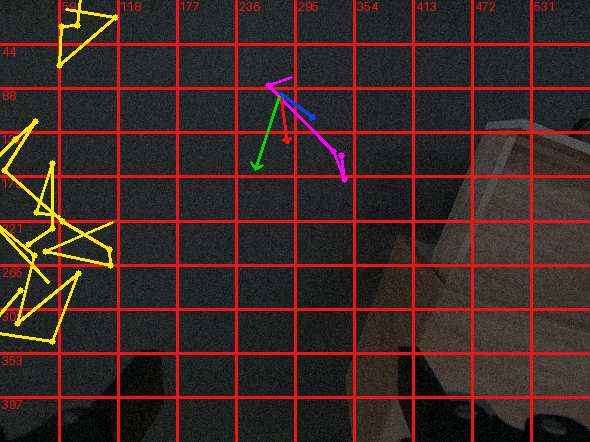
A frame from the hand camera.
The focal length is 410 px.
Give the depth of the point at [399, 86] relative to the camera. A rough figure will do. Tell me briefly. Its depth is about 54 cm.
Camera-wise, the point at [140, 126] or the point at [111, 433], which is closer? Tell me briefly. The point at [111, 433] is the nearer one.
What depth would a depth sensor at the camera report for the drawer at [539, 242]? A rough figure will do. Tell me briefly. 46 cm.
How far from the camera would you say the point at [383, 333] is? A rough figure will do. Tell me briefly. 52 cm.
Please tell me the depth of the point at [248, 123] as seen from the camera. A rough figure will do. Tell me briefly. The point at [248, 123] sits about 56 cm away.
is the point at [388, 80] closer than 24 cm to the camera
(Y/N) N
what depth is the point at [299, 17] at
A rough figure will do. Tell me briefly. Maybe 53 cm.
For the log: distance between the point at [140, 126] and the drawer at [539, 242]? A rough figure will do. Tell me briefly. 54 cm
